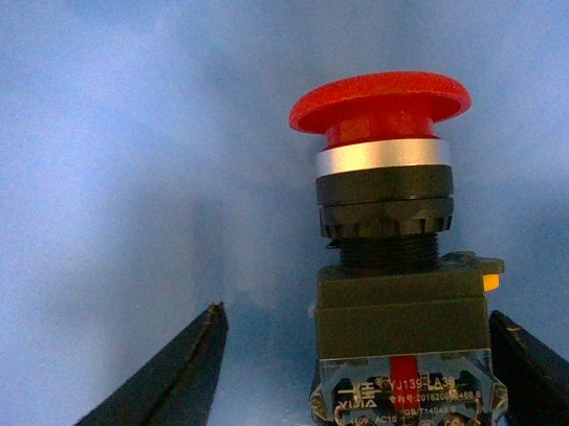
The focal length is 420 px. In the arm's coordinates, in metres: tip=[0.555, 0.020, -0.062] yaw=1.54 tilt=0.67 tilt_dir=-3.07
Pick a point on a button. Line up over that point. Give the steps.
Button: at (384, 119)
Going straight down, the gripper lands at: (347, 307)
Gap right in the picture ≈ 0.006 m
Gap up in the picture ≈ 0.037 m
Picture right, in the arm's axes = (cos(yaw), sin(yaw)) = (cos(1.54), sin(1.54)) = (0.031, 1.000)
Picture up, in the arm's axes = (-sin(yaw), cos(yaw)) = (-1.000, 0.031)
Move = gap right × picture right + gap up × picture up = 0.006 × (0.031, 1.000) + 0.037 × (-1.000, 0.031) = (-0.037, 0.007) m
Target = tip + move = (0.555, 0.020) + (-0.037, 0.007) = (0.518, 0.027) m
Distance to move = √((-0.037)² + 0.007²) = 0.038 m
Lined up to begin with (within 0.02 m)? 0.038 ≥ 0.02, so no
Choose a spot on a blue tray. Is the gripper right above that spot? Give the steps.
Blue tray: at (124, 194)
Going straight down, the gripper lands at: (347, 307)
Gap right in the picture ≈ -0.063 m
Gap up in the picture ≈ 0.030 m
Picture right, in the arm's axes = (cos(yaw), sin(yaw)) = (cos(1.54), sin(1.54)) = (0.031, 1.000)
Picture up, in the arm's axes = (-sin(yaw), cos(yaw)) = (-1.000, 0.031)
Move = gap right × picture right + gap up × picture up = -0.063 × (0.031, 1.000) + 0.030 × (-1.000, 0.031) = (-0.032, -0.062) m
Target = tip + move = (0.555, 0.020) + (-0.032, -0.062) = (0.523, -0.042) m
Distance to move = √((-0.032)² + (-0.062)²) = 0.070 m
Lined up (within 0.02 m)? 0.070 ≥ 0.02, so no
